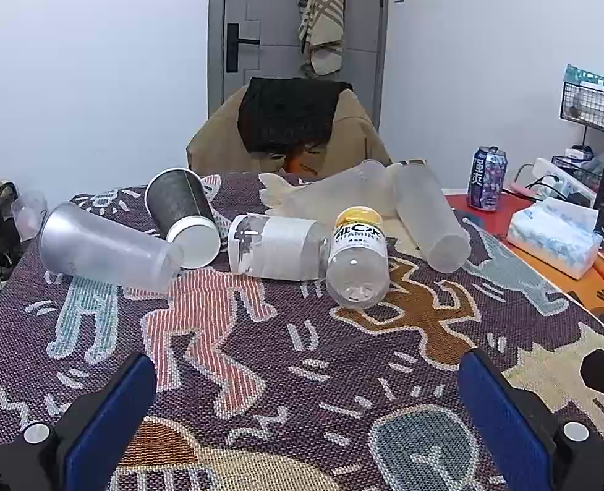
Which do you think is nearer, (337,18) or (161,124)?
(337,18)

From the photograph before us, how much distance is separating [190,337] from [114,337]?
0.243 feet

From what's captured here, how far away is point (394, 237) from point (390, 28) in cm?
160.7

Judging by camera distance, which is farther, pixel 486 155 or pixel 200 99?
pixel 200 99

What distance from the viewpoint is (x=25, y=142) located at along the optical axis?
55.71 inches

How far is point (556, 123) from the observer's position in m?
0.899

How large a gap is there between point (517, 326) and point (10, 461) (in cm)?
41.7

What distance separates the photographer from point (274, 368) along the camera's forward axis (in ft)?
0.982

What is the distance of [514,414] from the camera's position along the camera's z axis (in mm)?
74

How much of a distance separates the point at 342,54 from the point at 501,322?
1693 mm

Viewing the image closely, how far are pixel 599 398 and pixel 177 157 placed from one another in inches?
71.08

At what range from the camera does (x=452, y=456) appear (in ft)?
0.736

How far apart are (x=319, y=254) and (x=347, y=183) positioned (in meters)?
0.173

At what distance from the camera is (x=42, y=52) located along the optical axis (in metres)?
1.264

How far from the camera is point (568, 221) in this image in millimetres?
461

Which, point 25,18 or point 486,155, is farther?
point 25,18

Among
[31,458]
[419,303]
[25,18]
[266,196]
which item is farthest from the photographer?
[25,18]

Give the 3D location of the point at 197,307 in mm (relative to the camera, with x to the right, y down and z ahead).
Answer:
(-104, 62, 366)

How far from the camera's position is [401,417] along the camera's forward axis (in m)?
0.258

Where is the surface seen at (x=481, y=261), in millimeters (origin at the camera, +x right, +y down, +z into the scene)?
(240, 21, 469)

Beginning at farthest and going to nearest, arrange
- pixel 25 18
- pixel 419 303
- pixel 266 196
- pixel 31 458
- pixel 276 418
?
pixel 25 18
pixel 266 196
pixel 419 303
pixel 276 418
pixel 31 458

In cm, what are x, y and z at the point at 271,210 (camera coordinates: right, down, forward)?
(-4.7, -5.4, 58.4)

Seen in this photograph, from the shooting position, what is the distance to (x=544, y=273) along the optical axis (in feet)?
1.504
